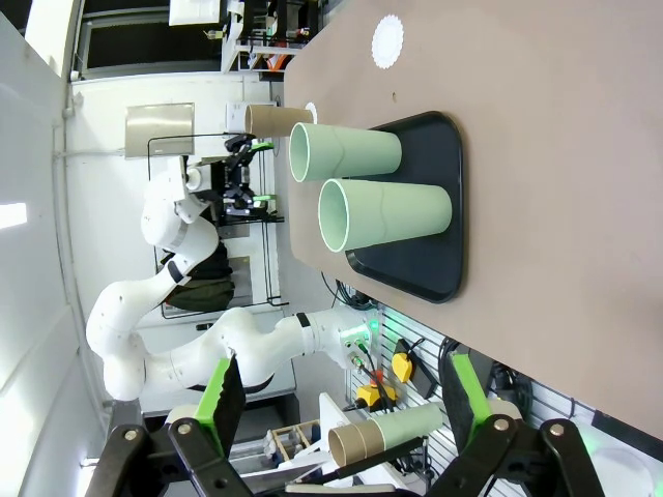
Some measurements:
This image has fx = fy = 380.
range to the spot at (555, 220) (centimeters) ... 33.0
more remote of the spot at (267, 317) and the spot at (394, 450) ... spot at (267, 317)
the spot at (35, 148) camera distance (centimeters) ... 270.8
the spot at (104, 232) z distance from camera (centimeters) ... 368.2
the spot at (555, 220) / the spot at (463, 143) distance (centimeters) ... 16.3
